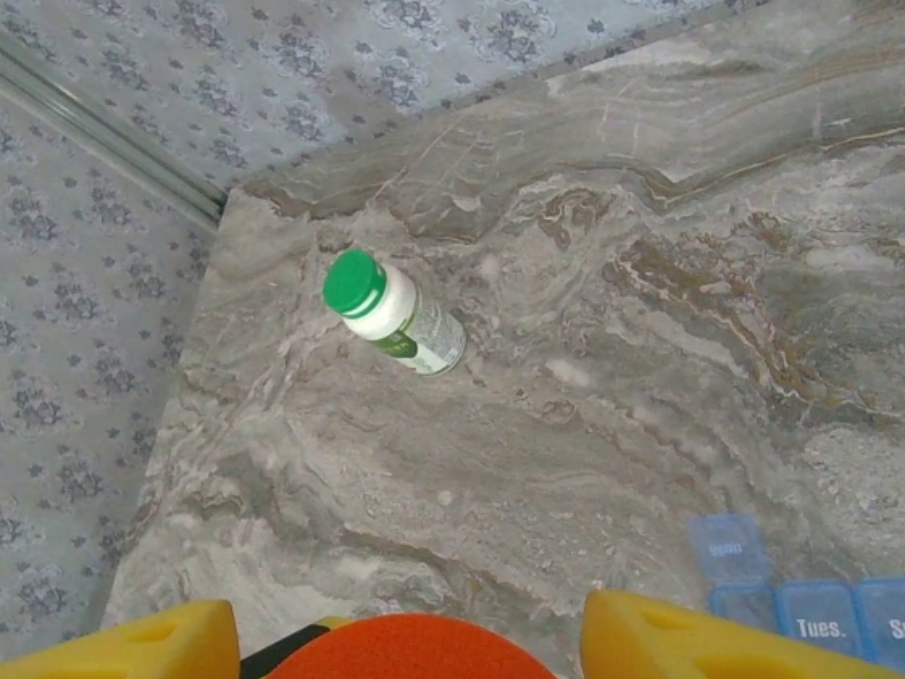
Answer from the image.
Input: How much reach is still needed along the approach axis to get level with the bottle at pixel 376,299 (mm)? Digits only.
Output: 300
Input: How far across, left or right, is the bottle at pixel 376,299 from the jaws (mm)? Digits only. Use signs: + is left.
Output: +15
